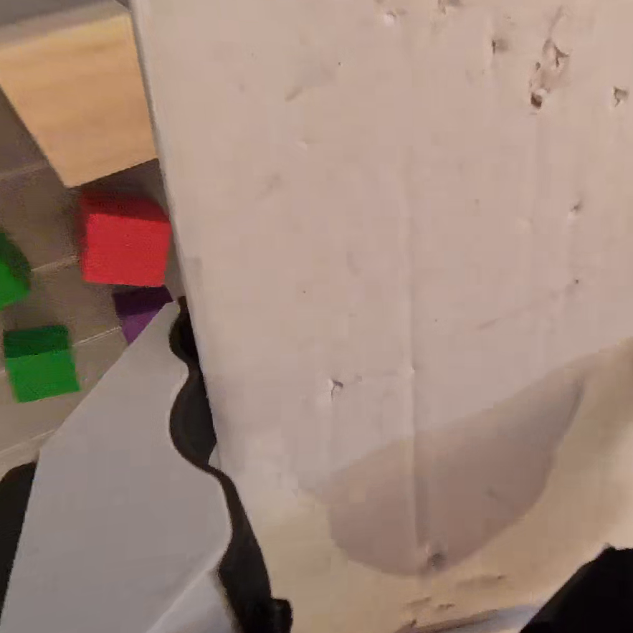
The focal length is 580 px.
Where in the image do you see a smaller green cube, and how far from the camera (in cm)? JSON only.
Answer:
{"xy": [39, 363], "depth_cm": 24.0}

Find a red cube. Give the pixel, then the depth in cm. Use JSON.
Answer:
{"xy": [124, 237], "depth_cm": 22.3}

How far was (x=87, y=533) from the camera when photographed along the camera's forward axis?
7.9cm

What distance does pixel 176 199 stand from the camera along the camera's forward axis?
0.10m

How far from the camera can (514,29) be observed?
0.09m

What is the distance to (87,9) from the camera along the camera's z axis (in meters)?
0.21

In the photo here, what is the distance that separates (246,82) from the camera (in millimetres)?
93

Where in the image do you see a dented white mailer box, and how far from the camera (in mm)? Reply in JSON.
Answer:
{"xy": [435, 176], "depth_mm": 99}

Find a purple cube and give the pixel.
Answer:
(137, 310)

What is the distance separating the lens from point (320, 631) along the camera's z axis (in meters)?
0.13

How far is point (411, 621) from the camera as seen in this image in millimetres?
133
